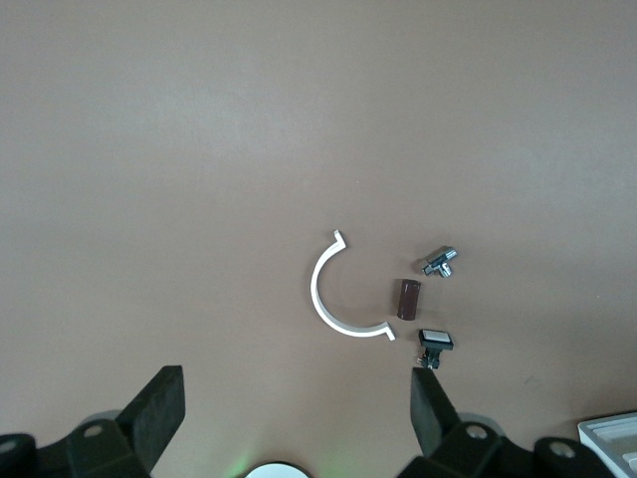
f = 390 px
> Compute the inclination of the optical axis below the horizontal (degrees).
80°.
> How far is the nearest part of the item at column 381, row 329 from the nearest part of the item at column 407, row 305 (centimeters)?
1.9 cm.
